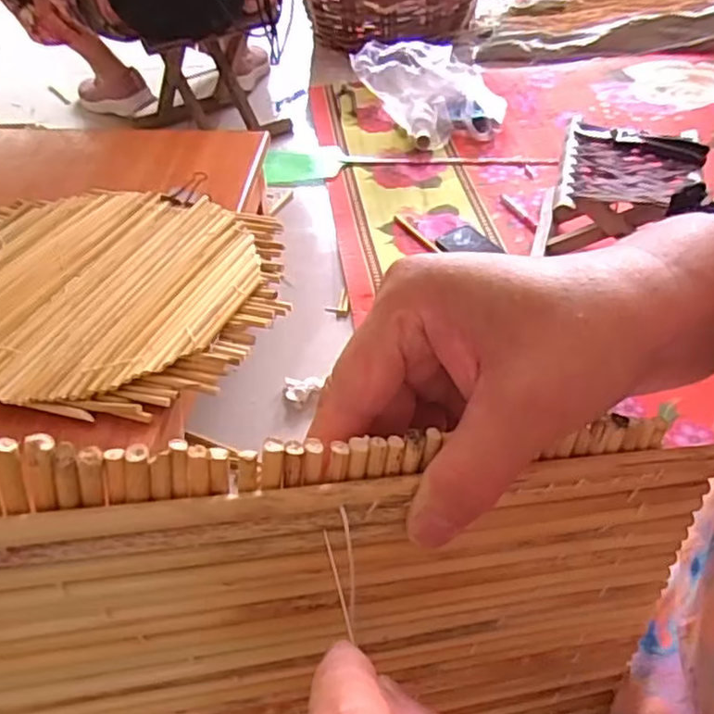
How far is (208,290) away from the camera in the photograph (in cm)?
70.9

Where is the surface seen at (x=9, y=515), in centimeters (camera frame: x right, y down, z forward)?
(-8.5, 3.9, 16.6)

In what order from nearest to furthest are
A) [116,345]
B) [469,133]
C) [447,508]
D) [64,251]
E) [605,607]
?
[447,508], [605,607], [116,345], [64,251], [469,133]

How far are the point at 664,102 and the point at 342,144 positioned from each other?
759 mm

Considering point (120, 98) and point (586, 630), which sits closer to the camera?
point (586, 630)

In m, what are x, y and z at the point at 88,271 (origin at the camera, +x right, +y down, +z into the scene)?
(-0.288, -0.091, 0.739)

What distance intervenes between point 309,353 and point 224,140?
334 mm

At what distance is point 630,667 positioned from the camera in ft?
0.94

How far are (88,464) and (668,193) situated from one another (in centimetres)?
100.2

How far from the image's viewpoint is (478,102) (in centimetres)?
138.6

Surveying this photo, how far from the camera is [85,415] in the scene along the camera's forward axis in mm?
618

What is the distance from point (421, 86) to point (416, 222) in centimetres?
35.2

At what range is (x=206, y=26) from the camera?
1206 millimetres

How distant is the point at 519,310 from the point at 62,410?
0.54 meters

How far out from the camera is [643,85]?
1.55 meters

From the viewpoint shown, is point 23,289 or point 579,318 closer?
point 579,318

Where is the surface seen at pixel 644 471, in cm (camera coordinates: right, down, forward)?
(9.8, 3.9, 21.8)

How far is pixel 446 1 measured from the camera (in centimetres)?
162.8

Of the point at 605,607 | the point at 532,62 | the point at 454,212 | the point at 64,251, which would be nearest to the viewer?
the point at 605,607

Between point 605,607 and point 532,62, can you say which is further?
point 532,62

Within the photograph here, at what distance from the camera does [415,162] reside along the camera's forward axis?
4.458 ft

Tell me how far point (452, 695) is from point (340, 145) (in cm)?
130.6

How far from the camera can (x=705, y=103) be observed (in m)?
1.51
